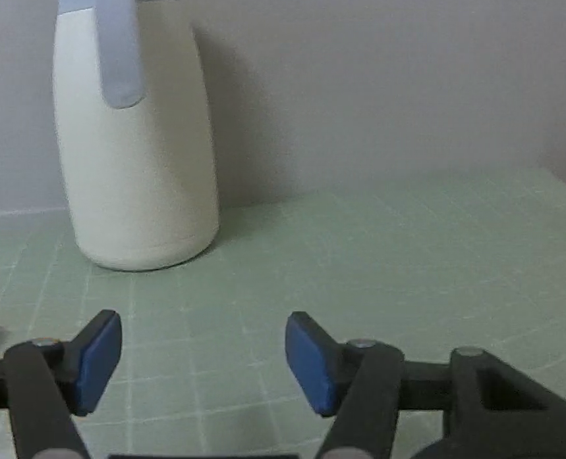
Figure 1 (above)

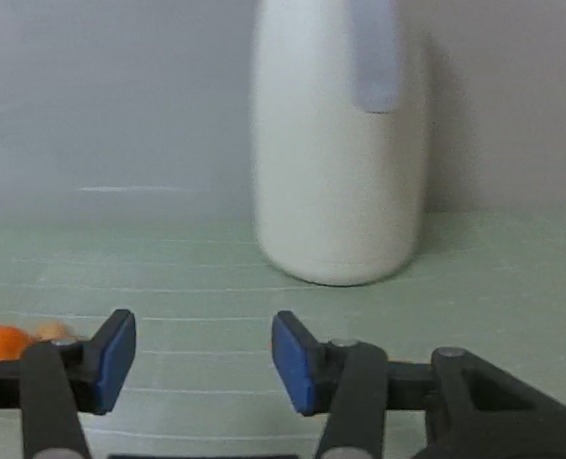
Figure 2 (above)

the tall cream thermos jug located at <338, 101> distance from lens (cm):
28.9
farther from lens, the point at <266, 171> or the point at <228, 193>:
point at <228, 193>
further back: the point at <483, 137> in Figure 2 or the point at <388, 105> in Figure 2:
point at <483, 137> in Figure 2
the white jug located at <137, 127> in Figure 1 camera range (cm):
33.2
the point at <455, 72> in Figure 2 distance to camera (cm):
41.0
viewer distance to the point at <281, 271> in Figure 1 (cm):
37.5
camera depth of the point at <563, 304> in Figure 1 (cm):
31.2
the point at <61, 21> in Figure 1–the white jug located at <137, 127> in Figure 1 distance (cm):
10.5
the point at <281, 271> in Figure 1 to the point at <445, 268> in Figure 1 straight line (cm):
12.9
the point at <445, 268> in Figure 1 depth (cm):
37.0
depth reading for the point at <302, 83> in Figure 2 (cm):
29.3
